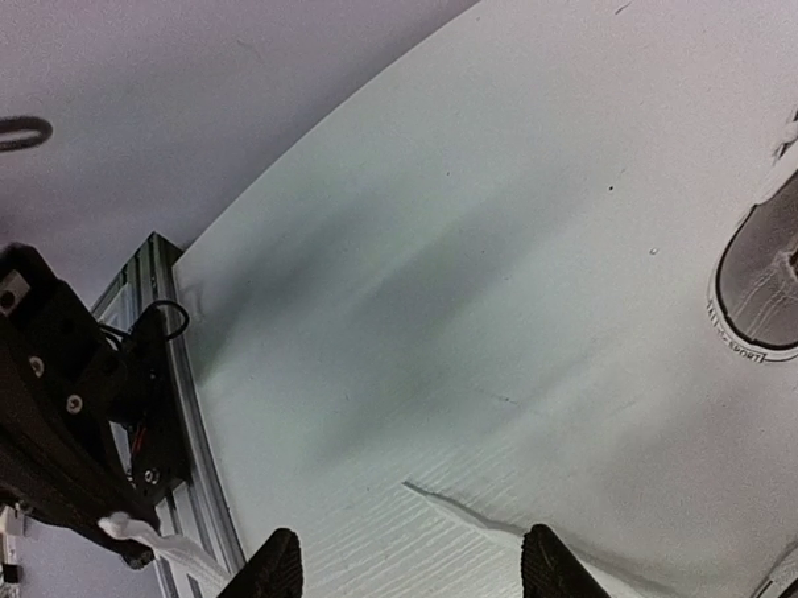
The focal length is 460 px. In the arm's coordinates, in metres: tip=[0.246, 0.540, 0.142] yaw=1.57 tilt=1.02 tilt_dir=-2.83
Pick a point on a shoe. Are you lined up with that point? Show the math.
Shoe: at (778, 277)
Spot straight below the gripper: (539, 534)
Gap right in the picture ~ 0.120 m
Gap up in the picture ~ 0.076 m
Picture right, in the arm's axes = (cos(yaw), sin(yaw)) = (cos(1.57), sin(1.57)) = (0.001, 1.000)
Picture up, in the arm's axes = (-sin(yaw), cos(yaw)) = (-1.000, 0.001)
Move = gap right * picture right + gap up * picture up = 0.120 * (0.001, 1.000) + 0.076 * (-1.000, 0.001) = (-0.076, 0.120) m
Goal = tip + move = (0.246, 0.540) + (-0.076, 0.120) = (0.170, 0.660) m
Distance to move = sqrt((-0.076)**2 + 0.120**2) = 0.142 m
Lined up (within 0.02 m)? 0.142 >= 0.02, so no
